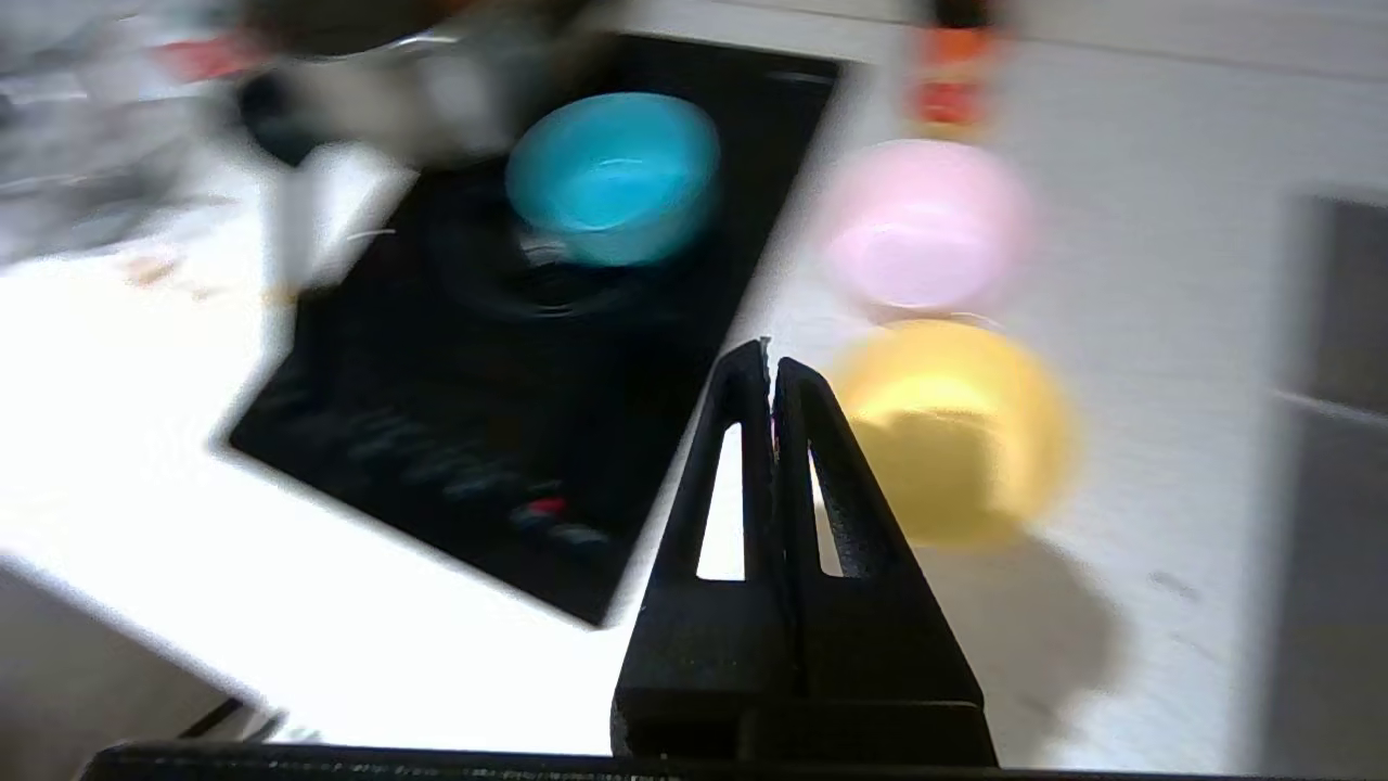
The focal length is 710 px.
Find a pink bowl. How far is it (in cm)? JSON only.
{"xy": [922, 222], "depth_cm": 44.4}
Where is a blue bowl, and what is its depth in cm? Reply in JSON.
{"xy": [613, 175], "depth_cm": 49.6}
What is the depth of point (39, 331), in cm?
53.9
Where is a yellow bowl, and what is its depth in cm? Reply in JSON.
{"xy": [955, 430], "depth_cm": 37.6}
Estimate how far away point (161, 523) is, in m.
0.447
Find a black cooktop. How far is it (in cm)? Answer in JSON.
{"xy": [455, 412], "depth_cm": 44.4}
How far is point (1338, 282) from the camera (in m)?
0.386
